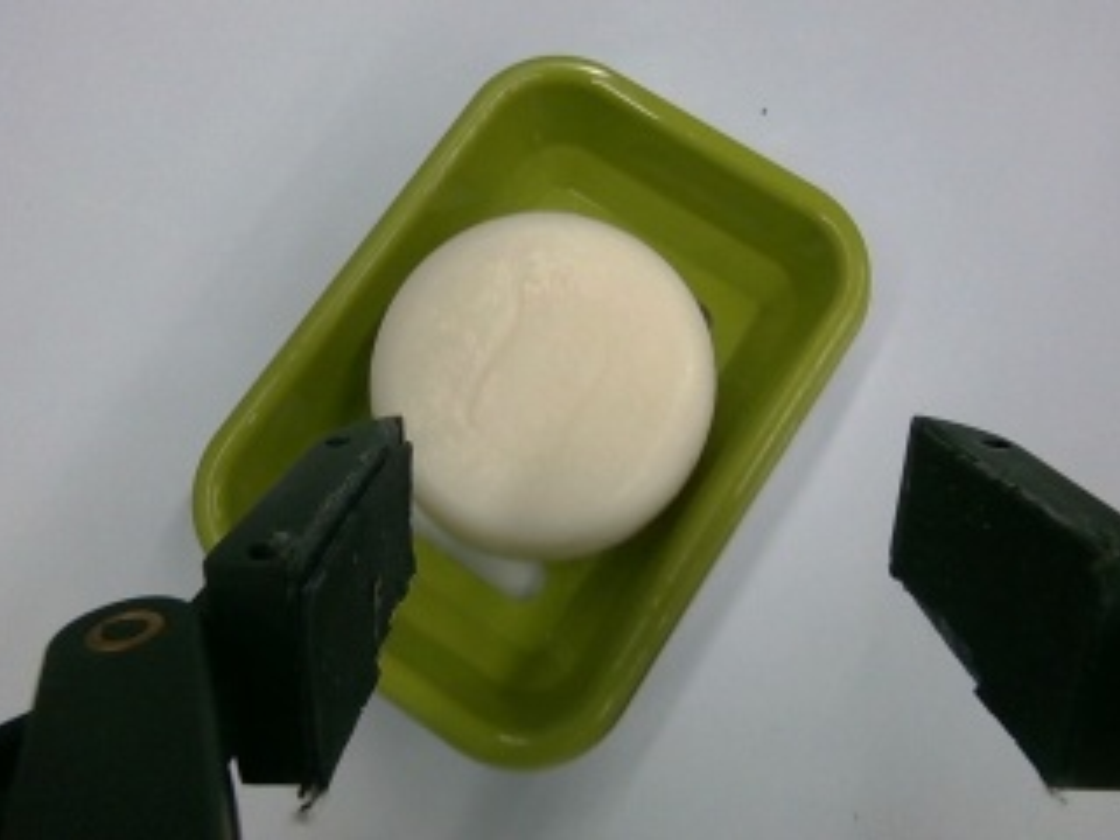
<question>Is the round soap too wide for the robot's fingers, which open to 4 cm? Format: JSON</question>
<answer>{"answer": true}</answer>
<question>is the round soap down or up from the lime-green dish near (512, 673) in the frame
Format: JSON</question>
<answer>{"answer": "up"}</answer>
